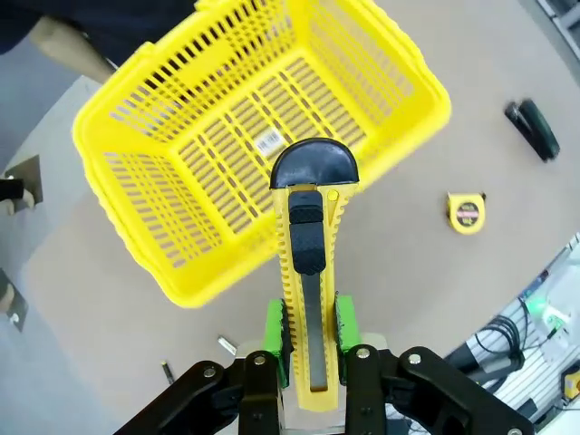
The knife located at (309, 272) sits 5.1 inches from the camera.
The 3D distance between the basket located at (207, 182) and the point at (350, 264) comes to 9.8 inches.
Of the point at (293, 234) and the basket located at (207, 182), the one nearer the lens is the point at (293, 234).
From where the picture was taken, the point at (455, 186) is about 18.3 inches away.
